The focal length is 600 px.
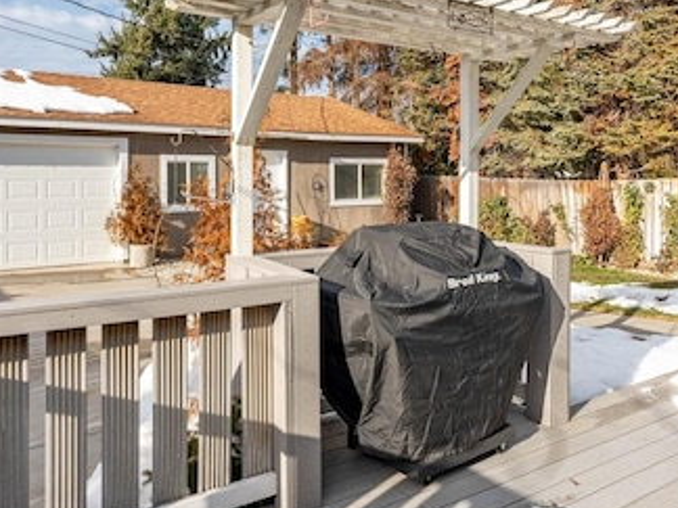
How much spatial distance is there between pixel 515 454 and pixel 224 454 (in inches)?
57.5

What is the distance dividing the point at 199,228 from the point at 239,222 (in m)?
3.28

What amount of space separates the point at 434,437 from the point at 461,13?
2562 mm

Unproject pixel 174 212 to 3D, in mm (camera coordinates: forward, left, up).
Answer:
(10452, 2958, 768)

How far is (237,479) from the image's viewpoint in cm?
242

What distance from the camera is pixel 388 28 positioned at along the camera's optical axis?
399cm

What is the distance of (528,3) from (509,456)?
2690mm

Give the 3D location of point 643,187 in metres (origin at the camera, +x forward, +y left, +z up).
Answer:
(10.95, -5.07, 1.22)

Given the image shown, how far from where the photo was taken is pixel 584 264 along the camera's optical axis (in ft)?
37.6

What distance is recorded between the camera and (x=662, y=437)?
3.36 meters

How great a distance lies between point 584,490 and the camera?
2.78 m

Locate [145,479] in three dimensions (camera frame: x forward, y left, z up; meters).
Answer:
(2.65, 0.85, -0.96)

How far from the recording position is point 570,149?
13.3m

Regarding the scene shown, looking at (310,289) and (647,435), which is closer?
(310,289)

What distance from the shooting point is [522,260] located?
3.32 metres

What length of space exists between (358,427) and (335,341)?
380 mm

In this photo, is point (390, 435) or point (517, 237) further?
point (517, 237)

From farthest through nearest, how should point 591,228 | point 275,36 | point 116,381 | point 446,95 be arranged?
point 446,95, point 591,228, point 275,36, point 116,381

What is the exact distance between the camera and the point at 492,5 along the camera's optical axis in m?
3.80

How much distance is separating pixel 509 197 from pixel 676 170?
2988mm

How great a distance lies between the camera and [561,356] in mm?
3356

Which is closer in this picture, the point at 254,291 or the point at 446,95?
the point at 254,291

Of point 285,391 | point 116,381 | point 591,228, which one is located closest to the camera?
point 116,381
